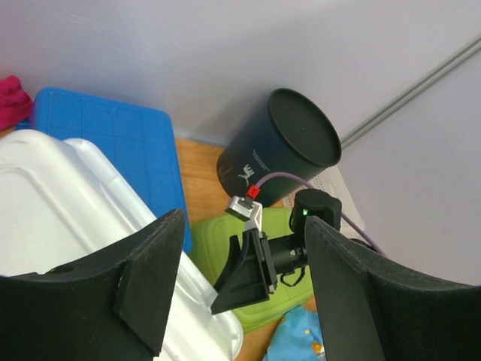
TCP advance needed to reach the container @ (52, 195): 0.118m
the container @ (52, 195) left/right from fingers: left by 0.224m
